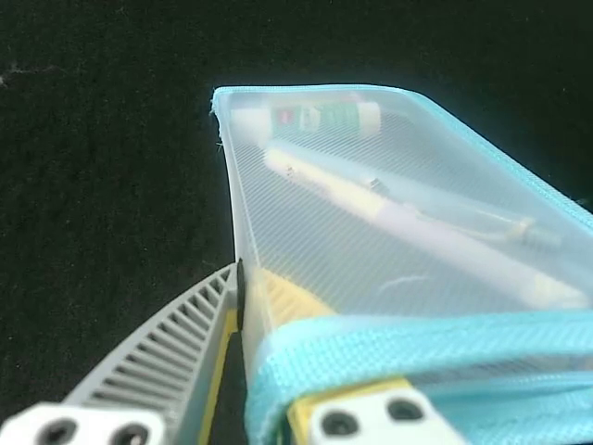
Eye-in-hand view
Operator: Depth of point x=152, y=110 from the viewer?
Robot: roughly 10.8 in
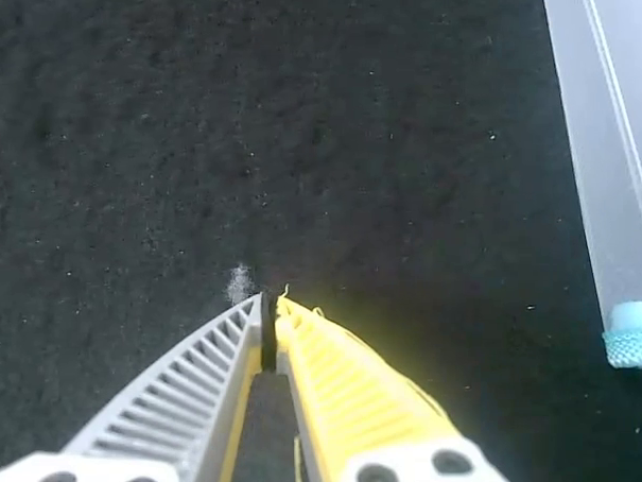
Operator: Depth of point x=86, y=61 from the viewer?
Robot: roughly 8.3 in
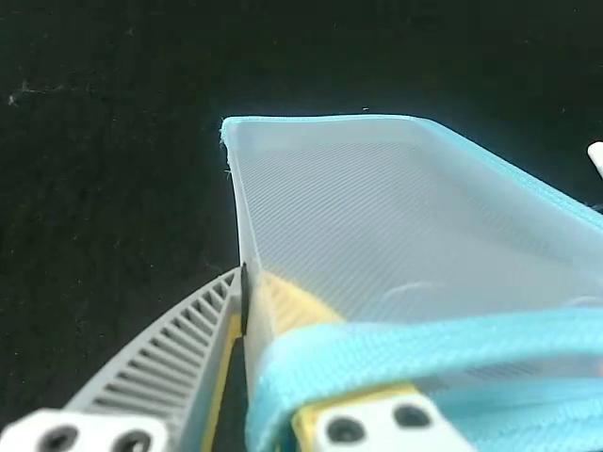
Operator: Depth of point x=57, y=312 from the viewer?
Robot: roughly 9.4 in
